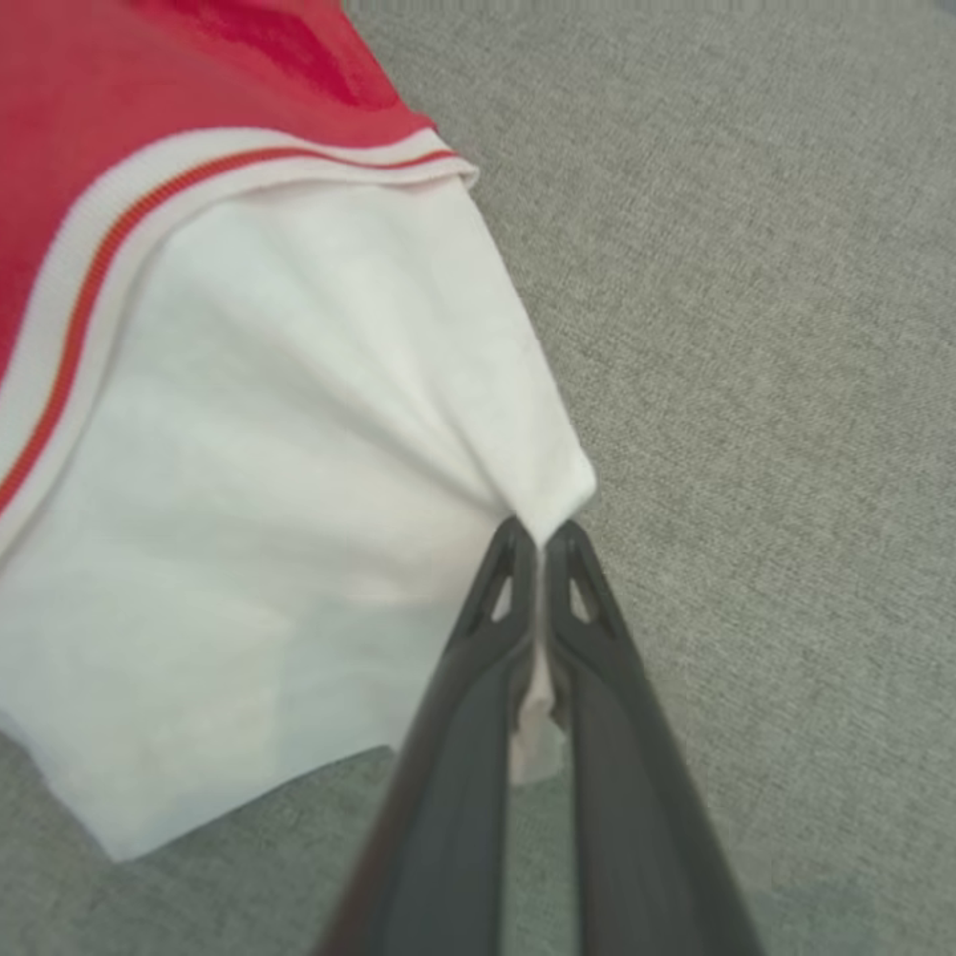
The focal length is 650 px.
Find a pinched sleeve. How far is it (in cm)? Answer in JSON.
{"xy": [264, 530], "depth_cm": 11.7}
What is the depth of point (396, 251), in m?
0.125
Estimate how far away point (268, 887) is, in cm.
11.8
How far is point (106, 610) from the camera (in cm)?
11.6
